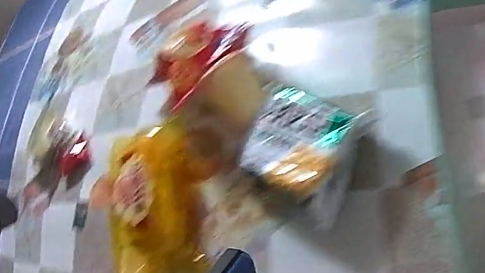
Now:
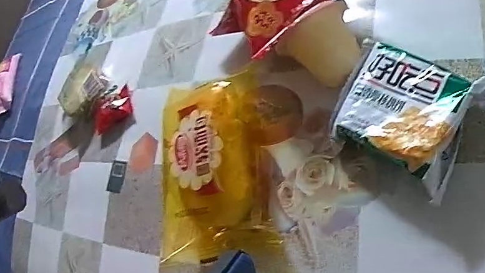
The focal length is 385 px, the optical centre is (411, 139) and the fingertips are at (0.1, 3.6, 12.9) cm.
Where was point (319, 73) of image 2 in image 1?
[231, 117]
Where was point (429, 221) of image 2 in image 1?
[328, 244]
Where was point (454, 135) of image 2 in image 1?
[338, 166]
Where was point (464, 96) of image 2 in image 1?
[347, 130]
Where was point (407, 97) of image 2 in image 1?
[296, 136]
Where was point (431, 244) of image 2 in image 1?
[330, 265]
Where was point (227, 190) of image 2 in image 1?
[159, 225]
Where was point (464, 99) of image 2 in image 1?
[347, 132]
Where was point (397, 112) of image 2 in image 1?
[289, 149]
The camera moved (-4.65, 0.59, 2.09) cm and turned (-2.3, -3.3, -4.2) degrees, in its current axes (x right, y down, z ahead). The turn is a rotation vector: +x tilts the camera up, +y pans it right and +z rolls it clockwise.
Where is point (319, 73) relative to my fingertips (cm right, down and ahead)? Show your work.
In image 1: (231, 117)
Lens distortion: too large to triangulate
Estimated depth ≈ 20.5 cm
Right of the camera ≈ -5.1 cm
Down from the camera ≈ -3.7 cm
From the fingertips = (right, down, depth) − fingertips = (-5.1, -3.7, 20.5) − (0.1, 3.6, 12.9) = (-5.2, -7.3, 7.6) cm
If I closed now, would that point be between the fingertips? no
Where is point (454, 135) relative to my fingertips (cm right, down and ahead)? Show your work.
In image 1: (338, 166)
Lens distortion: small
Without the rotation = (338, 166) rotated by (2.3, 3.3, 4.2) degrees = (360, 146)
Disparity in x = 360 − 454 = -94 px
Pixels from centre = 360 − 411 = -51 px
Depth = (focal length × move right − pixels from centre × move ahead) / disparity = (385 × (-4.65) − (-51) × 2.09) / (-94) = (-1790.25 − (-106.59)) / (-94) = -1683.66 / (-94) = 17.9 cm
Right of the camera = (x − centre x) × depth / focal length = (454 − 411) × 17.9 / 385 = 2.0 cm
Down from the camera = (y − centre y) × depth / focal length = (135 − 139) × 17.9 / 385 = -0.2 cm
From the fingertips = (right, down, depth) − fingertips = (2.0, -0.2, 17.9) − (0.1, 3.6, 12.9) = (1.9, -3.8, 5.0) cm
If I closed now, would that point be between the fingertips? no
